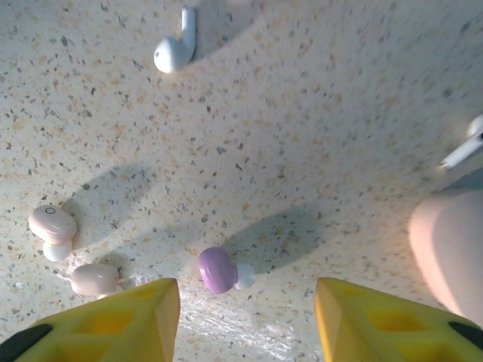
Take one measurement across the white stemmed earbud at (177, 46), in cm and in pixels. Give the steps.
Real size ~ 2.9 cm
Opposite edges: (161, 71), (195, 22)
Apparent size = sqrt((195 - 161)**2 + (71 - 22)**2) = 60 px
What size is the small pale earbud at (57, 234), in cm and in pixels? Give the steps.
Real size ~ 2.6 cm
Opposite edges: (42, 205), (68, 253)
Apparent size = sqrt((68 - 42)**2 + (253 - 205)**2) = 55 px
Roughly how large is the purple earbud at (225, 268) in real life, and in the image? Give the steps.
Real size ~ 2.1 cm
Opposite edges: (201, 273), (246, 264)
Apparent size = sqrt((246 - 201)**2 + (273 - 264)**2) = 46 px
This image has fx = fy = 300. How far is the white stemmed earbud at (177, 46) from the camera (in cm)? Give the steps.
Distance from the camera = focal length * real size / apparent size = 300 * 2.9 / 60 = 14.5 cm
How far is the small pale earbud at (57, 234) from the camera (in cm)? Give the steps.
Distance from the camera = focal length * real size / apparent size = 300 * 2.6 / 55 = 14.2 cm
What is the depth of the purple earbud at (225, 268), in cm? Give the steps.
Distance from the camera = focal length * real size / apparent size = 300 * 2.1 / 46 = 13.7 cm
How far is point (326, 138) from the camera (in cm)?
14.1
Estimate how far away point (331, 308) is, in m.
0.078
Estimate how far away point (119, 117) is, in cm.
14.7
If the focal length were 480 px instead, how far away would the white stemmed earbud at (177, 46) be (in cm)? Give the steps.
Distance from the camera = focal length * real size / apparent size = 480 * 2.9 / 60 = 23.2 cm
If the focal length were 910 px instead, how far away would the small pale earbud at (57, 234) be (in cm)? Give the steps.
Distance from the camera = focal length * real size / apparent size = 910 * 2.6 / 55 = 43.0 cm
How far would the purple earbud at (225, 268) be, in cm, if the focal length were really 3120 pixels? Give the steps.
Distance from the camera = focal length * real size / apparent size = 3120 * 2.1 / 46 = 142.4 cm
